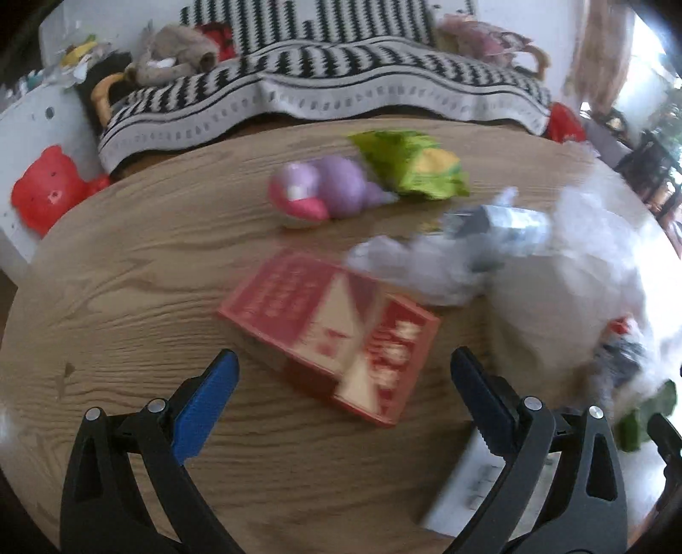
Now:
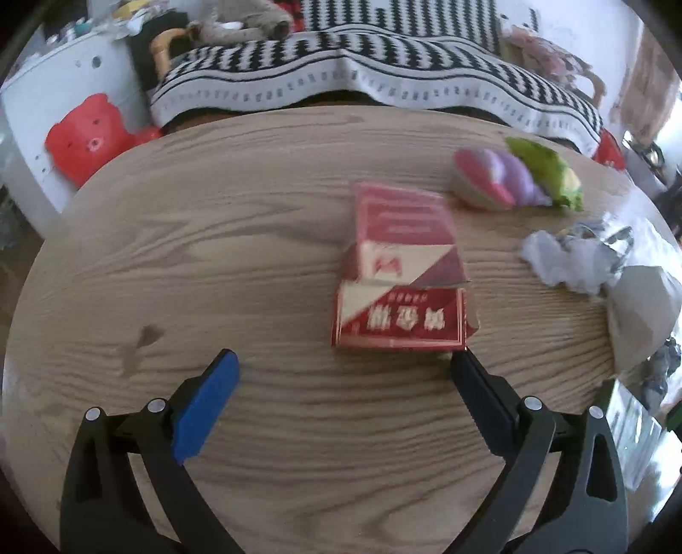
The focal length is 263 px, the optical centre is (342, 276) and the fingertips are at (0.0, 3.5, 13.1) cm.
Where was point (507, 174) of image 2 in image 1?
[320, 183]
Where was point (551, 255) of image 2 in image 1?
[385, 263]
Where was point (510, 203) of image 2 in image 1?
[323, 216]
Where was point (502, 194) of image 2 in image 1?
[310, 209]
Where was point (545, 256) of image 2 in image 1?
[377, 267]
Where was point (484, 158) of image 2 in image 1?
[285, 176]
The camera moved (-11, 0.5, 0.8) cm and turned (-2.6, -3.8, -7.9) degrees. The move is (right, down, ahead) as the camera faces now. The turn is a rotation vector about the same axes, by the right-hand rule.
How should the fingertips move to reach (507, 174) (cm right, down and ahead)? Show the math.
Match in image 1: (320, 183)
Lens distortion: too large to triangulate
Estimated depth ≈ 14.8 cm
Right of the camera ≈ 11.6 cm
Down from the camera ≈ -7.2 cm
From the fingertips = (right, down, depth) - fingertips = (11.6, -7.2, 14.8) - (0.0, 3.5, 13.1) = (11.6, -10.7, 1.7) cm
Would the fingertips close on that exact spot? no
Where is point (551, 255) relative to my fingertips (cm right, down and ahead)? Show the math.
Match in image 1: (385, 263)
Lens distortion: too large to triangulate
Estimated depth ≈ 14.0 cm
Right of the camera ≈ 14.6 cm
Down from the camera ≈ -1.5 cm
From the fingertips = (right, down, depth) - fingertips = (14.6, -1.5, 14.0) - (0.0, 3.5, 13.1) = (14.6, -5.0, 0.9) cm
Would the fingertips close on that exact spot? no
